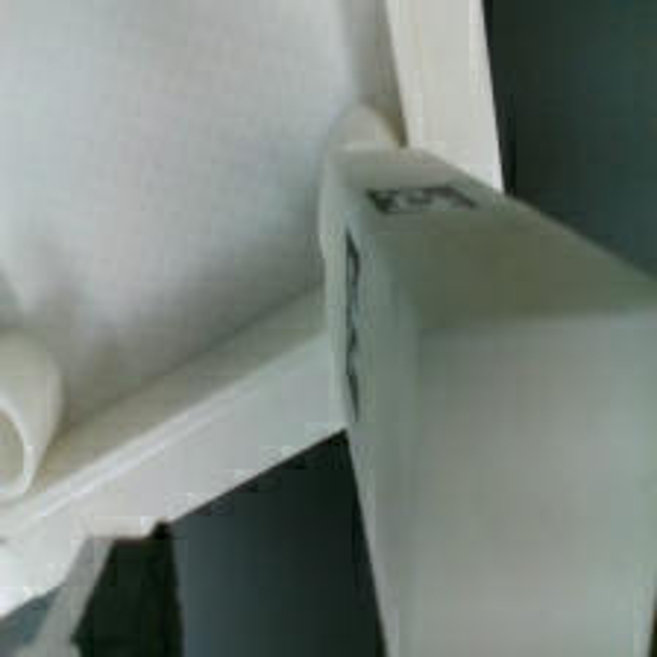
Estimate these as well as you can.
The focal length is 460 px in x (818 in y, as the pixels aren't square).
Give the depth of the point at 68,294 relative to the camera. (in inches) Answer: It's about 7.9 in away.
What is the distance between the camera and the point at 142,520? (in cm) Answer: Somewhere near 20.3 cm.
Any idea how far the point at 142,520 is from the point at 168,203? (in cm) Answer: Around 7.9 cm, point to point.
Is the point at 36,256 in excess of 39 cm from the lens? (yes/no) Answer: No.
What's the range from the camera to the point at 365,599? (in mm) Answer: Roughly 255 mm from the viewpoint.
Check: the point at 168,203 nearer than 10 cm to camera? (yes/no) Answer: No.
